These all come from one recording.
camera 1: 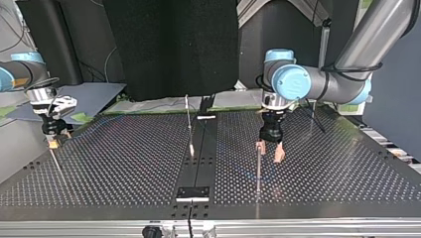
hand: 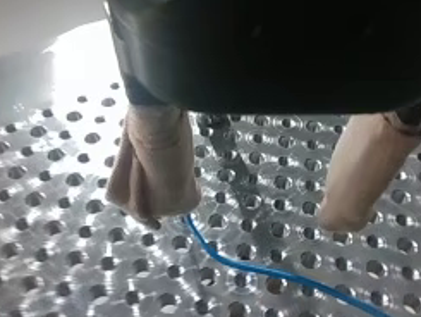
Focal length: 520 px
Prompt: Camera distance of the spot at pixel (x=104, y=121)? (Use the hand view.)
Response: About 0.28 m

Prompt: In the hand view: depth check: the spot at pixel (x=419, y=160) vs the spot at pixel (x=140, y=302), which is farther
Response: The spot at pixel (x=419, y=160)

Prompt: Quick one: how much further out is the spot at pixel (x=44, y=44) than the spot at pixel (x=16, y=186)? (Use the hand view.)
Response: About 0.08 m

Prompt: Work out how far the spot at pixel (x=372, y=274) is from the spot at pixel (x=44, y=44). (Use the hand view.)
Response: About 0.23 m

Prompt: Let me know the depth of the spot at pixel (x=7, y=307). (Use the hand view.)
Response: About 0.21 m

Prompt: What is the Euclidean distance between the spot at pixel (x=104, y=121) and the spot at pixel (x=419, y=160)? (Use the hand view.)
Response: About 0.17 m

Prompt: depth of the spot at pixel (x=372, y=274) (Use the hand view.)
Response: About 0.22 m

